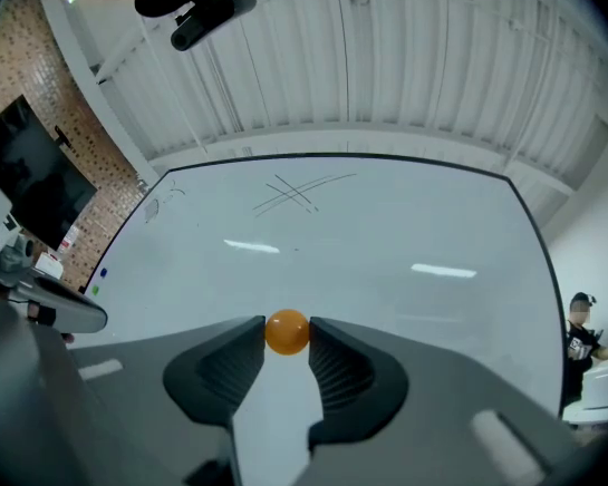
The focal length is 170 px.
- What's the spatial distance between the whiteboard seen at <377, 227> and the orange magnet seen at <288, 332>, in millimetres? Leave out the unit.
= 226
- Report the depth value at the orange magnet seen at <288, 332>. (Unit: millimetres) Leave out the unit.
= 104
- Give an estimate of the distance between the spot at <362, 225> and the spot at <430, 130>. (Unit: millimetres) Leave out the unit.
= 1753
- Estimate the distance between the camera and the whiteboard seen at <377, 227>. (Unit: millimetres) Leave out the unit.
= 269
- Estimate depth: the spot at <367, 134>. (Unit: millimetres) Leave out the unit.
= 1291
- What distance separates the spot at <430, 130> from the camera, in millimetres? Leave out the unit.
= 1201
